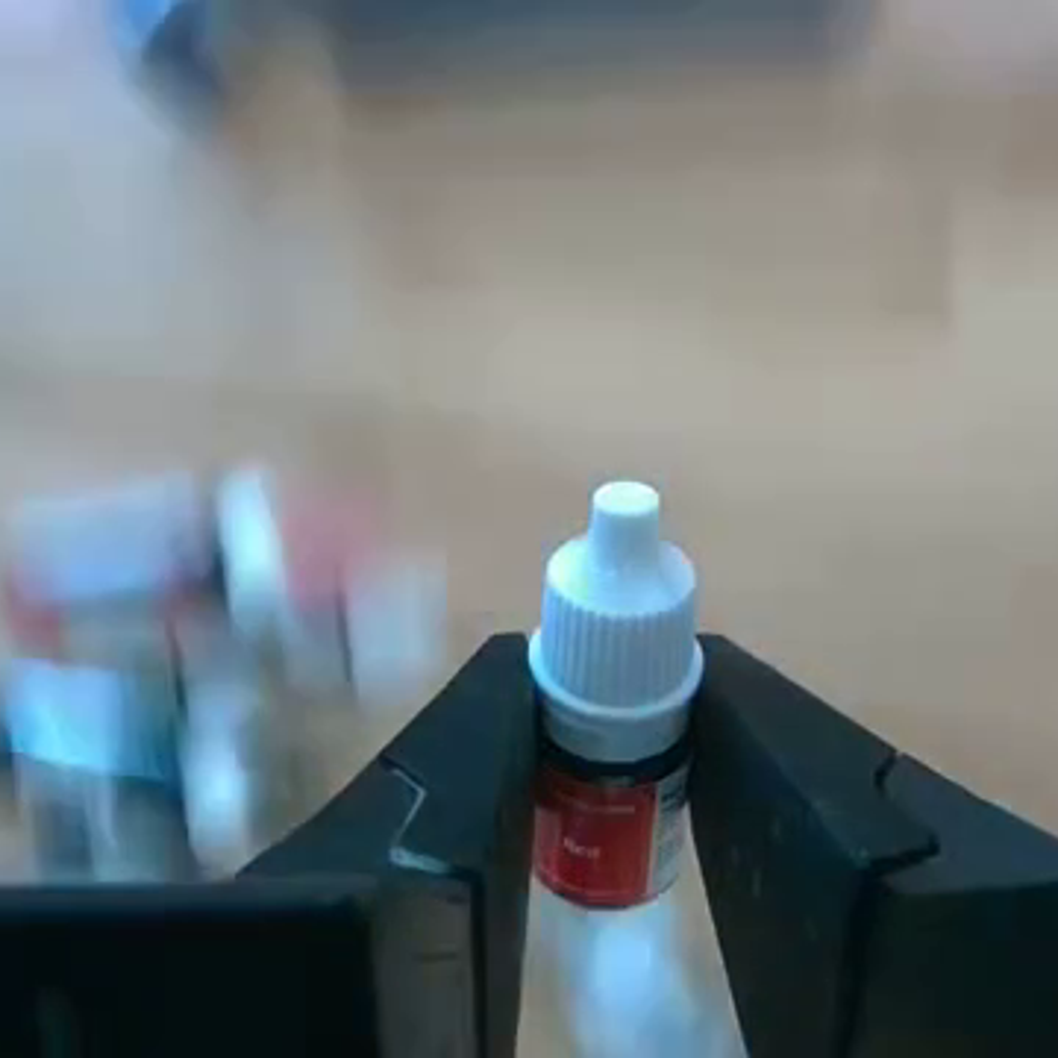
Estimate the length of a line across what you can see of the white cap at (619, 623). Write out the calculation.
Real size ≈ 1.5 cm
Opposite edges: (542, 623), (695, 623)
Size in the image = 695 − 542 = 153 px
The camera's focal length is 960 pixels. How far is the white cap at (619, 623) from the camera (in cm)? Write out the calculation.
Distance from the camera = focal length × real size ÷ size in the image = 960 × 1.5 ÷ 153 = 9.4 cm
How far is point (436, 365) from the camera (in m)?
0.284
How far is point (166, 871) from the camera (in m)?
0.278
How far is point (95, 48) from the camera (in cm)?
38.1
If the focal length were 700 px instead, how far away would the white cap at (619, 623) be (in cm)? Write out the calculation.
Distance from the camera = focal length × real size ÷ size in the image = 700 × 1.5 ÷ 153 = 6.9 cm
